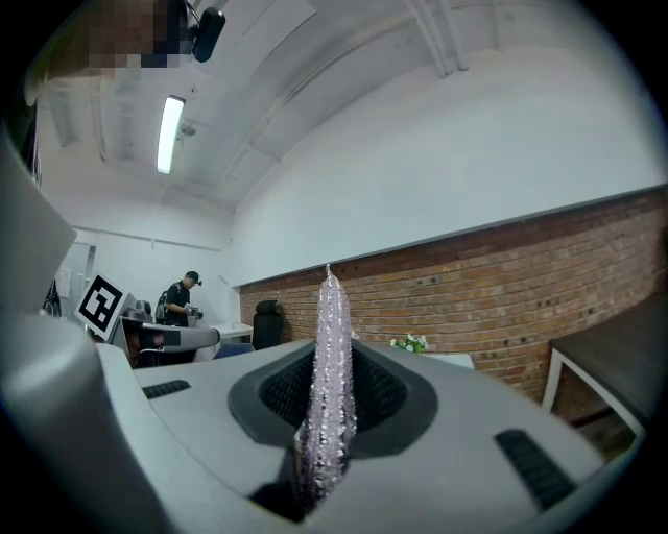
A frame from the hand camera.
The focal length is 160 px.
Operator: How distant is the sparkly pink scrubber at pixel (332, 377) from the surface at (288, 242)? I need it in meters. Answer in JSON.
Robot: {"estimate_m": 1.57}
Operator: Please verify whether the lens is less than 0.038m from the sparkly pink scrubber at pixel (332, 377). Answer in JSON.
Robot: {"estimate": false}
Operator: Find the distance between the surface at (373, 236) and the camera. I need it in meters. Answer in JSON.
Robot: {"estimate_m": 0.97}
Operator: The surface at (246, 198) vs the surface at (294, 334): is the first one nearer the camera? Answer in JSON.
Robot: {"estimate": false}
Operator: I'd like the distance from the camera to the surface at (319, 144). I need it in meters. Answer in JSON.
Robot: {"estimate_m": 1.44}
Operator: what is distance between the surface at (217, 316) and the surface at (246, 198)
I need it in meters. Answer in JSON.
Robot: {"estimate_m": 2.21}
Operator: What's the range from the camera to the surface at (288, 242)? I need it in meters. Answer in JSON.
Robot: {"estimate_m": 1.54}
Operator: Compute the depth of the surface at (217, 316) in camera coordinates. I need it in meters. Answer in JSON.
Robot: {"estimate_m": 2.34}
